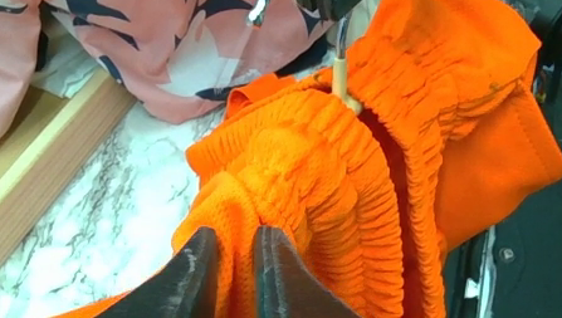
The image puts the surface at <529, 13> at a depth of 41.9 cm.
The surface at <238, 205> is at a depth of 14.7 cm.
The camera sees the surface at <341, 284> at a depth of 18.6 cm.
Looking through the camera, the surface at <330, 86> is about 18.7 cm away.
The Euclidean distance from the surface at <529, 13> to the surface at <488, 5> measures 23.2 cm.
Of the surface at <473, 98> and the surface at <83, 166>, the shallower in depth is the surface at <473, 98>.
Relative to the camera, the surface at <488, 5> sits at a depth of 22.0 cm.
